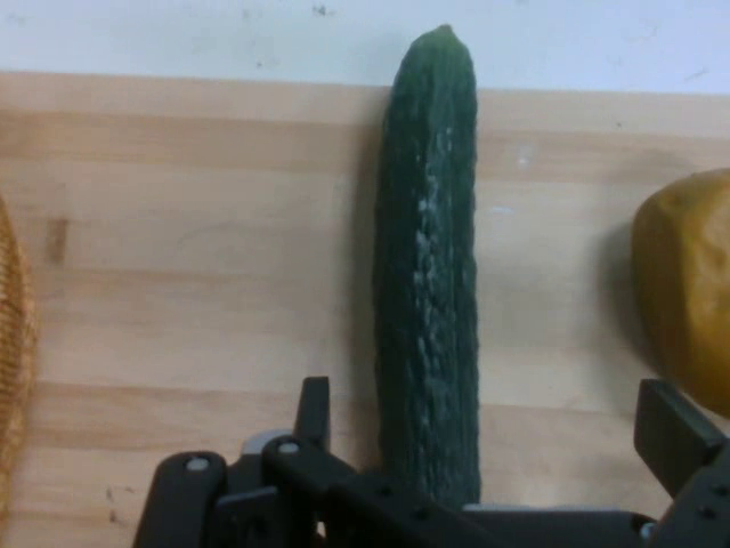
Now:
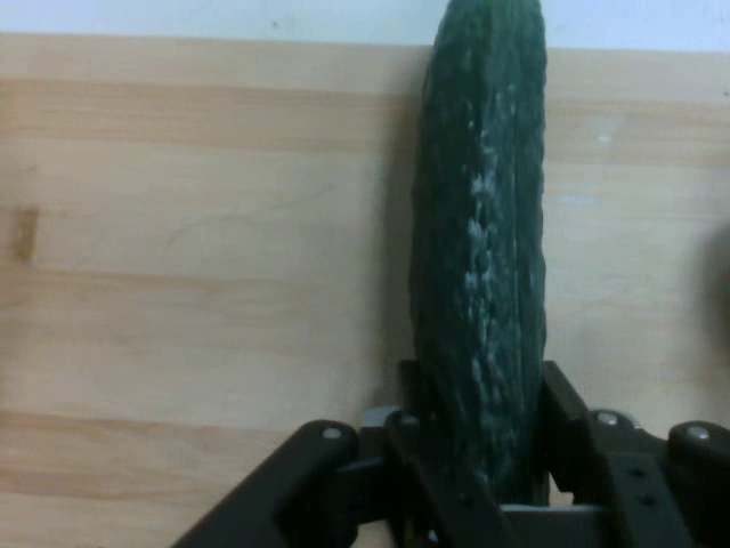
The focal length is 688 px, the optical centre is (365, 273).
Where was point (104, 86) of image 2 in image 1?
[120, 118]
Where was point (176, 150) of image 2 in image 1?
[181, 170]
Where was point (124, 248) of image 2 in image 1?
[141, 250]
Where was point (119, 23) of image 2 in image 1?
[131, 65]
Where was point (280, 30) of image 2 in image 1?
[265, 72]
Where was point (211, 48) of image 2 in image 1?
[209, 87]
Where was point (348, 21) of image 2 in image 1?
[320, 65]
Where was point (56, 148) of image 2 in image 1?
[82, 169]
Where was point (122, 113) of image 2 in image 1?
[136, 140]
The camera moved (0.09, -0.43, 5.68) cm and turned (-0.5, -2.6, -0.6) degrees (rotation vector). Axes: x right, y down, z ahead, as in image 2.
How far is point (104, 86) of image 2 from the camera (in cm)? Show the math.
Same point in image 1: (120, 118)
Lens distortion: small
Without the rotation = (120, 118) rotated by (0.5, 2.6, 0.6) degrees = (156, 112)
Parallax in x = 156 - 104 = 52 px
Pixels from centre = 156 - 365 = -209 px
Depth = (focal length * move right - pixels from centre * move ahead) / parallax = (688 * 0.09 - (-209) * 5.68) / 52 = (61.92 - (-1187.12)) / 52 = 1249.04 / 52 = 24.0 cm
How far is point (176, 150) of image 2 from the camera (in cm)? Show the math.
Same point in image 1: (181, 170)
Lens distortion: small
Without the rotation = (181, 170) rotated by (0.5, 2.6, 0.6) degrees = (215, 163)
Parallax in x = 215 - 176 = 39 px
Pixels from centre = 215 - 365 = -150 px
Depth = (focal length * move right - pixels from centre * move ahead) / parallax = (688 * 0.09 - (-150) * 5.68) / 39 = (61.92 - (-852)) / 39 = 913.92 / 39 = 23.4 cm
